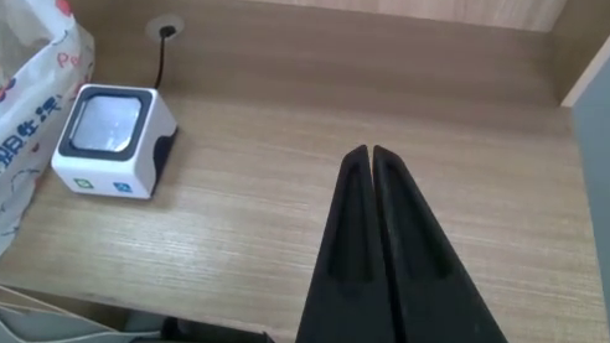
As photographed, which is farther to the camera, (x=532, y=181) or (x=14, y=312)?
(x=14, y=312)

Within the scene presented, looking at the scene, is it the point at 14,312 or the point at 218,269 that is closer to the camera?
the point at 218,269

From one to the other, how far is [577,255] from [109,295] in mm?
489

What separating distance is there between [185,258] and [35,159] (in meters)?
0.23

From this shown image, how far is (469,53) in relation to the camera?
0.56 metres

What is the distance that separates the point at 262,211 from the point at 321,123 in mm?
137

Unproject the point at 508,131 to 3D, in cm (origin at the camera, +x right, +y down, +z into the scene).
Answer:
(25.7, -5.0, 48.9)

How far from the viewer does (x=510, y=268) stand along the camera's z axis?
15.94 inches

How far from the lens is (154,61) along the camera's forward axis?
0.58m

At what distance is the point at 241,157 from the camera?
48.7 centimetres

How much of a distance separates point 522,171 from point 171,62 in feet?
1.58

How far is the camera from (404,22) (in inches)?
23.33

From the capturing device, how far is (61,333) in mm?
1053

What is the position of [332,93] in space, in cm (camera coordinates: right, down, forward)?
(3.8, -10.2, 53.1)

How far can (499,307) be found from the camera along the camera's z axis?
1.266ft

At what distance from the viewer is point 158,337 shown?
1.03 m

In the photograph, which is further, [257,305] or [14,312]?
[14,312]

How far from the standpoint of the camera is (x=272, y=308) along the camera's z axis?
396mm

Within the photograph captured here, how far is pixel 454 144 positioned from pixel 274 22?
31.5cm

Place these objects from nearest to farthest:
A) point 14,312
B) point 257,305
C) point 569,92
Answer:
1. point 257,305
2. point 569,92
3. point 14,312

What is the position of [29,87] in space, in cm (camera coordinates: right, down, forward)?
(-30.4, -9.3, 47.1)

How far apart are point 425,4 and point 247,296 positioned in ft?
1.49

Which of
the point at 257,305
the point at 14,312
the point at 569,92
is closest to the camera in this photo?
the point at 257,305
